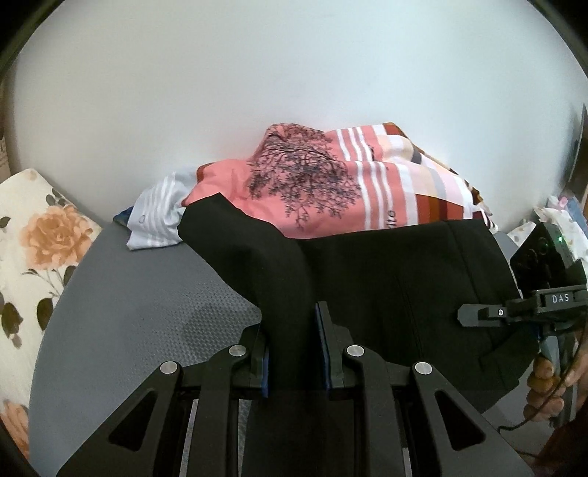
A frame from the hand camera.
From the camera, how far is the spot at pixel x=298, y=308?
5 inches
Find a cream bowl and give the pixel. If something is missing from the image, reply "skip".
skip
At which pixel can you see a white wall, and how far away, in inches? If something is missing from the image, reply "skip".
x=294, y=73, 13 inches
